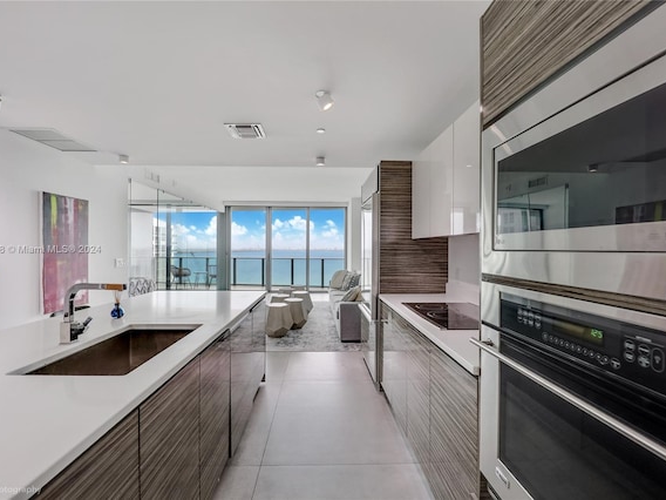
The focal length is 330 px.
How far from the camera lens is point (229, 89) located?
2158 mm

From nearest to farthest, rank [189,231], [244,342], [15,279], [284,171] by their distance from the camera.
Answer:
[244,342], [15,279], [284,171], [189,231]

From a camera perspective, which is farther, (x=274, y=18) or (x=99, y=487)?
(x=274, y=18)

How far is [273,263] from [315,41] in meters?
7.89

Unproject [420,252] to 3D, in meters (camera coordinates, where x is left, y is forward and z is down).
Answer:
(-0.83, 3.14, 0.03)

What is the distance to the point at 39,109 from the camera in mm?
2459

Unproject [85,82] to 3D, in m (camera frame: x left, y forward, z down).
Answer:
(1.58, 2.04, -1.06)

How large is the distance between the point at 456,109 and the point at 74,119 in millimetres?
3067

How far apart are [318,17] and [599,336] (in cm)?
161

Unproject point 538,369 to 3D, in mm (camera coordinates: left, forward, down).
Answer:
(-553, 894, 320)

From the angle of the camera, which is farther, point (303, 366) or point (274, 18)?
point (303, 366)

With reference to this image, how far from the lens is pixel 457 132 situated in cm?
204

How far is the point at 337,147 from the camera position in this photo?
11.2 ft

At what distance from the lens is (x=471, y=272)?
8.80 ft

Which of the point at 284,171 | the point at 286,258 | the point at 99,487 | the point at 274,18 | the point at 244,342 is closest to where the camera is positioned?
the point at 99,487

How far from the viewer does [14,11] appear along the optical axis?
1417mm

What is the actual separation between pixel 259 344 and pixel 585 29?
2.91m

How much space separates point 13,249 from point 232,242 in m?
6.15

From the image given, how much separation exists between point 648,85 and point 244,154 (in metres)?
3.53

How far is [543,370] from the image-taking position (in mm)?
875

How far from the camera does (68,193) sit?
3.73m

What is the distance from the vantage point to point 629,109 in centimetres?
65

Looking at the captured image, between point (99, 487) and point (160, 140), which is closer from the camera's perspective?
point (99, 487)
